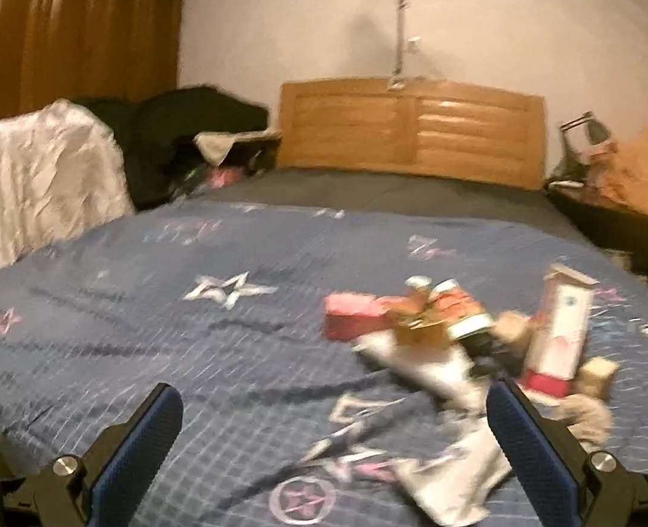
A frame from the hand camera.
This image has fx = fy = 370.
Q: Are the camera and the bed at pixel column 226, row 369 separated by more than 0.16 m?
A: yes
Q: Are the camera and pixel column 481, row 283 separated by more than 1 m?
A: no
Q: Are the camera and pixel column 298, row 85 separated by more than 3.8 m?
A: no
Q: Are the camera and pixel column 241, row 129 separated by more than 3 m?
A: no
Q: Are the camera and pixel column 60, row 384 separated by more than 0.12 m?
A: yes
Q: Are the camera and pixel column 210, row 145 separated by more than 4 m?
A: no
